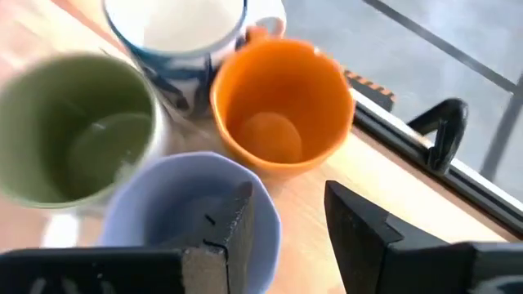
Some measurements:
If a cover slid in from the right edge of the image, would the pale blue-grey ceramic mug at pixel (185, 183) be hidden before or after the orange mug at pixel (282, 102)? Answer in JSON. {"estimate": "after"}
In the camera image, is it false that the pale blue-grey ceramic mug at pixel (185, 183) isn't on the orange mug at pixel (282, 102)'s right? Answer in JSON. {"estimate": "no"}
A crop window starts centred on the image; to bring it closer to the white blue-rimmed mug at pixel (181, 70), should it slide right or left? Answer in JSON. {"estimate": "left"}
If a flash went off at the camera, which object would its light reach last, the glossy blue-and-white patterned mug at pixel (181, 35) or the orange mug at pixel (282, 102)? Answer in JSON. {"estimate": "the orange mug"}
Were the photo reflected across its vertical midline, where would the glossy blue-and-white patterned mug at pixel (181, 35) end up, right or left? Answer in JSON. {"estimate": "right"}
Sideways bump of the white blue-rimmed mug at pixel (181, 70) with the gripper: leading edge is left or right, camera view? Answer in JSON. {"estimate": "left"}
